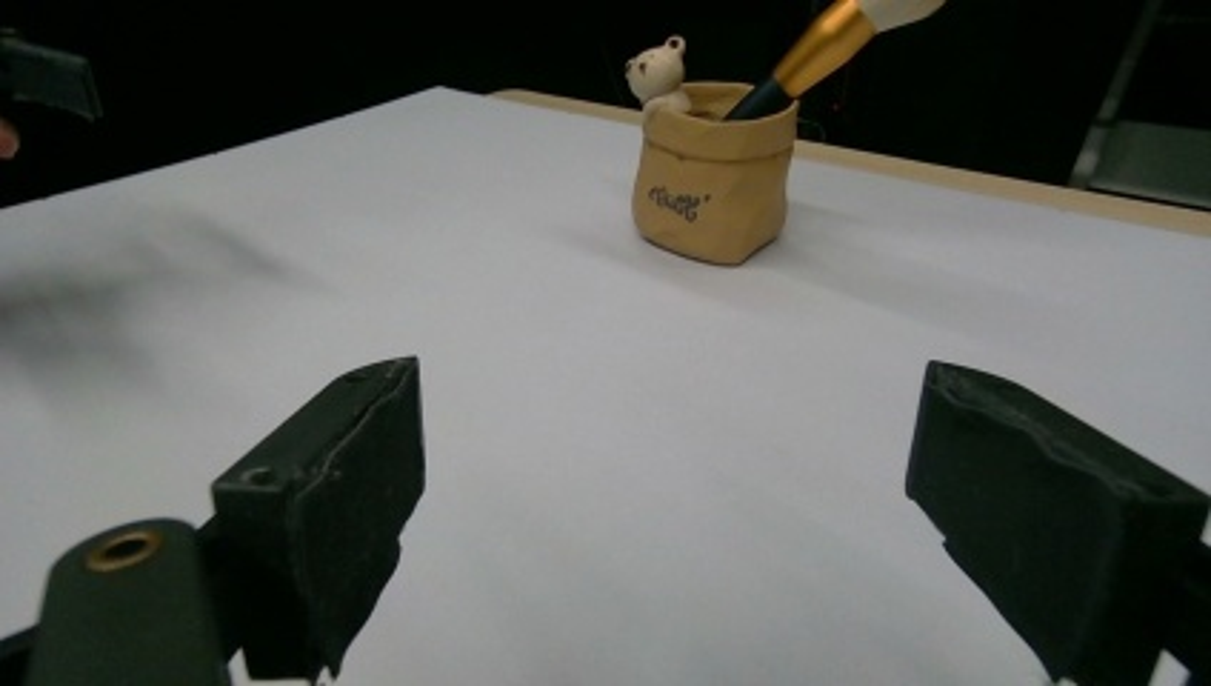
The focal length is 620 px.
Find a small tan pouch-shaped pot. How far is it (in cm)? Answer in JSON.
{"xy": [709, 198], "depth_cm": 30.9}
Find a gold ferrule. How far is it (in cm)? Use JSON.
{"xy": [838, 32], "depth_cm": 28.4}
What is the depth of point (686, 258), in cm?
33.9
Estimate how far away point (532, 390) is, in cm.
25.7
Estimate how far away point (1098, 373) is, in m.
0.239
